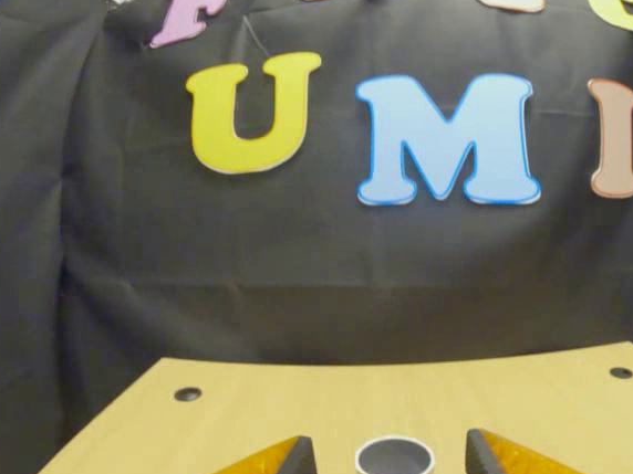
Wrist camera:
> The spot at pixel (x=276, y=292) is how far from the camera?
A. 0.628 m B. 5.587 m C. 2.696 m D. 1.301 m
A. 0.628 m
> Please tell me the depth of the spot at pixel (x=307, y=269) as seen from the camera.
A. 0.613 m B. 0.388 m
A. 0.613 m
> From the camera, how far is the spot at pixel (x=172, y=350)?
A. 0.675 m B. 1.345 m
A. 0.675 m
> Compute the norm of the vector from the spot at pixel (x=172, y=350) to the spot at pixel (x=307, y=269).
A. 0.364 m B. 0.248 m
A. 0.364 m
> What's the distance between the spot at pixel (x=345, y=350) and the spot at pixel (x=199, y=333)?
A. 0.295 m B. 0.087 m C. 0.197 m D. 0.131 m
A. 0.295 m
> Give me the range from the camera to the spot at pixel (x=325, y=357).
A. 0.621 m B. 1.183 m C. 2.255 m D. 4.298 m
A. 0.621 m
> Is it more than 0.4 m from the camera to the spot at pixel (x=308, y=220)?
A. No B. Yes
B. Yes
